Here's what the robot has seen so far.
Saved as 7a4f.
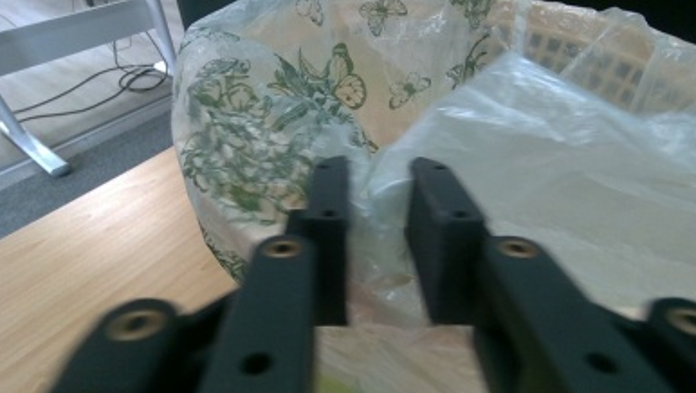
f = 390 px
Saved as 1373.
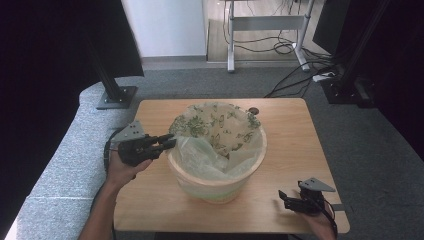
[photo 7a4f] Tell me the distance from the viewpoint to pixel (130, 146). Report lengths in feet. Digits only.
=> 5.2
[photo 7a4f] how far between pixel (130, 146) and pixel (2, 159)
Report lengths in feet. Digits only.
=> 1.4
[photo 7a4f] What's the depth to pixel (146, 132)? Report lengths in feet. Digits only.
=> 5.5
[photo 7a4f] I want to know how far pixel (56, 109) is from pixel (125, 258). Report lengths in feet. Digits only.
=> 5.9
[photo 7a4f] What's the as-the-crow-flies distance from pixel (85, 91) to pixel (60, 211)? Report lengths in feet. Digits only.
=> 5.9
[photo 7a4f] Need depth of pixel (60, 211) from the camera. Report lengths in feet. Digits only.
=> 1.5
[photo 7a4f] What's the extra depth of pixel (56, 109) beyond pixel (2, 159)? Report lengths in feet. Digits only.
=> 1.0
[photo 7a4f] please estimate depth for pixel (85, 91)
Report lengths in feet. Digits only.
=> 6.3
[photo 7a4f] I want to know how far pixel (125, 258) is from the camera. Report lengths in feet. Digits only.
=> 1.4
